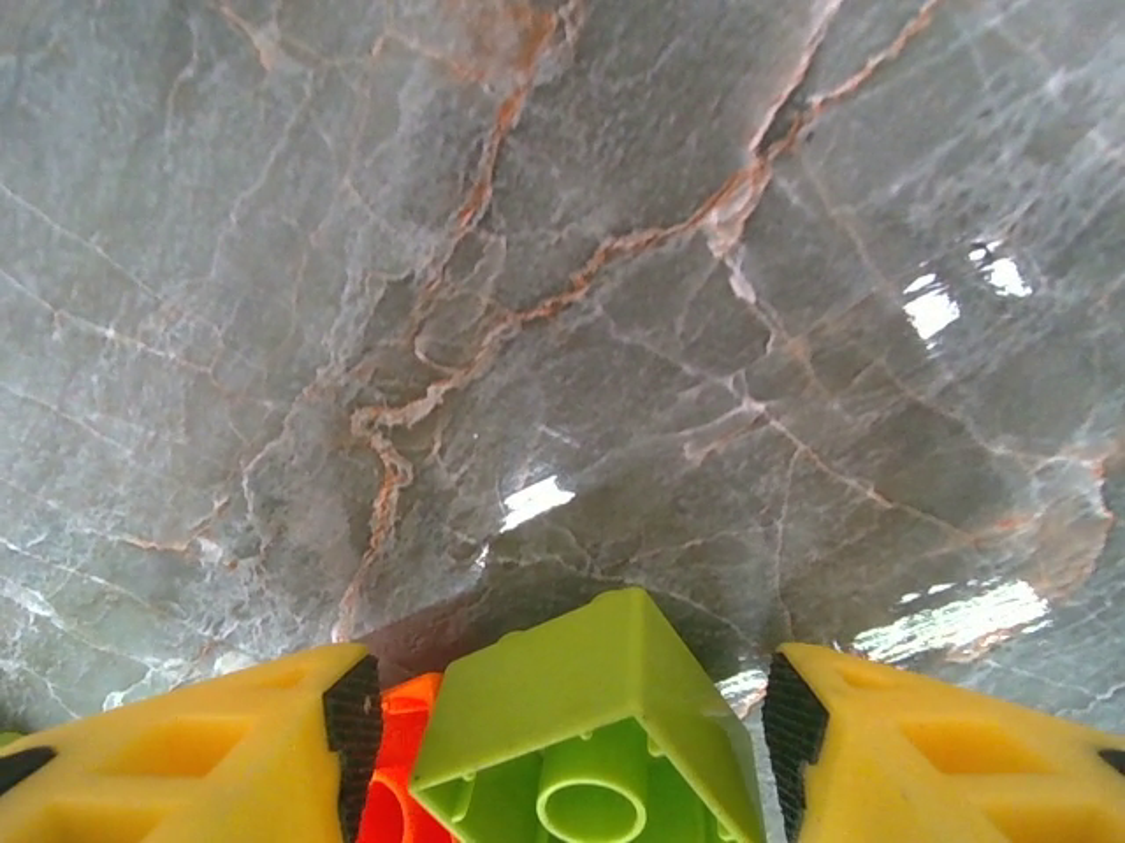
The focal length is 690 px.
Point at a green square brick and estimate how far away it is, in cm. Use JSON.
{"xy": [584, 729], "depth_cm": 7.2}
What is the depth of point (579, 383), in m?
0.080
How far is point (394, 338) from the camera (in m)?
0.080
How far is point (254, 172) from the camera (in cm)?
7.3
